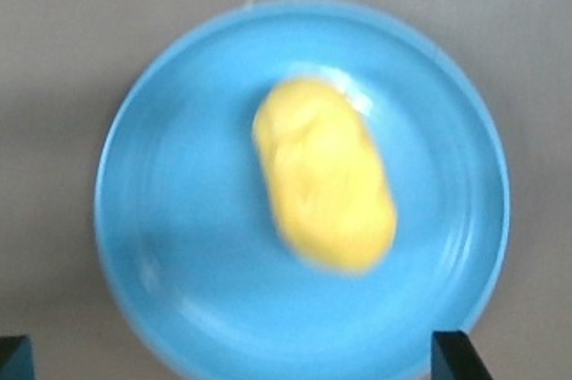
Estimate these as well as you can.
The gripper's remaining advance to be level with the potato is 13.6 cm.
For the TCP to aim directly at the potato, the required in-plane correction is 3.2 cm right and 1.1 cm up.
